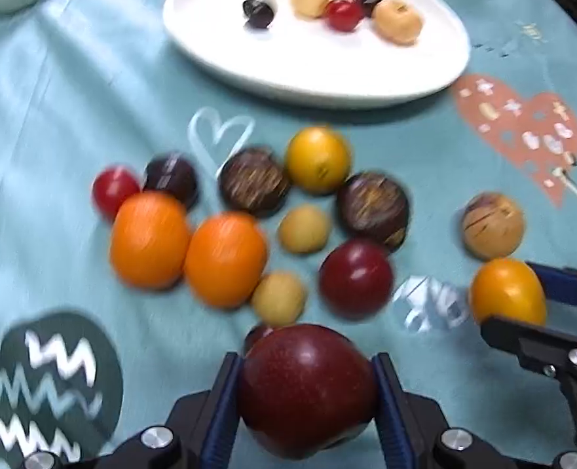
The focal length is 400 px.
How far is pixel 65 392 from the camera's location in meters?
0.160

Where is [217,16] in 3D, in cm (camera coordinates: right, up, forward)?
(-6.3, 18.9, 30.9)

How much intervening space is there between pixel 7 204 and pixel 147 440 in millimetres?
217

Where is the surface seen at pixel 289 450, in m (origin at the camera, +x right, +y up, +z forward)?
(0.000, -0.057, 0.096)

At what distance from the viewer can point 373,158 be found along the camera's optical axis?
0.836ft

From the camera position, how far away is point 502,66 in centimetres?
33.0

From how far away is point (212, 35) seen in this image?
294mm

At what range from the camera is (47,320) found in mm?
183

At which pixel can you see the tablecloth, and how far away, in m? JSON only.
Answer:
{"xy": [44, 120], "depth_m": 0.249}

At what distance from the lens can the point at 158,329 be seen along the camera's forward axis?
191 millimetres

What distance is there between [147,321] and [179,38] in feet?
0.621

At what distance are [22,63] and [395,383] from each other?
0.375m

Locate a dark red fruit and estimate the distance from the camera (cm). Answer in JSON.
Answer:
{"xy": [304, 398], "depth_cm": 9.3}

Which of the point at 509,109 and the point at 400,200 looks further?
the point at 509,109

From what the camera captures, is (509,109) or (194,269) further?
(509,109)

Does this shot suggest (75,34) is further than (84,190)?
Yes

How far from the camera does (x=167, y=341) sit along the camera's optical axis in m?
0.189

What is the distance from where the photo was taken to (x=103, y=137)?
246 mm
